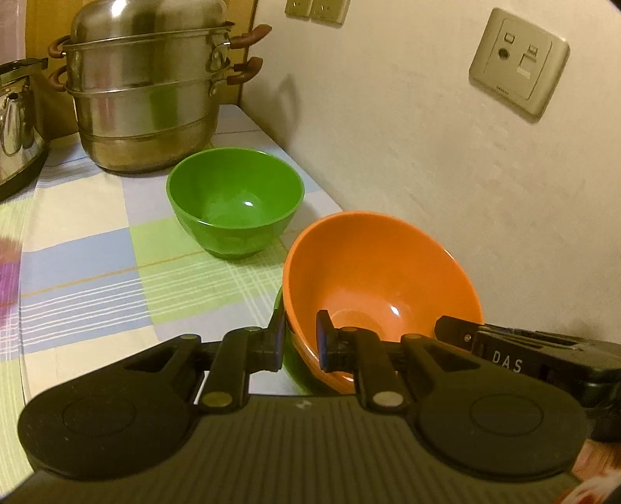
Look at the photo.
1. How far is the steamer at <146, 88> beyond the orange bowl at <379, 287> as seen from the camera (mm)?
Approximately 48 mm.
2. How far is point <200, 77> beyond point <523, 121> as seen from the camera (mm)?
Approximately 137 mm.
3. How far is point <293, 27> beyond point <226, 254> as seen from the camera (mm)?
Approximately 106 mm.
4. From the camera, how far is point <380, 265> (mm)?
Approximately 238 mm.
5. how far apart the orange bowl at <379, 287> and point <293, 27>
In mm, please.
Approximately 469 mm.
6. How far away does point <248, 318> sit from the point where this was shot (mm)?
Approximately 279 mm.
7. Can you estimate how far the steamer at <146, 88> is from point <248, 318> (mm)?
Approximately 317 mm.
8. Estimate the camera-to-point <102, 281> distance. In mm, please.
Approximately 259 mm.
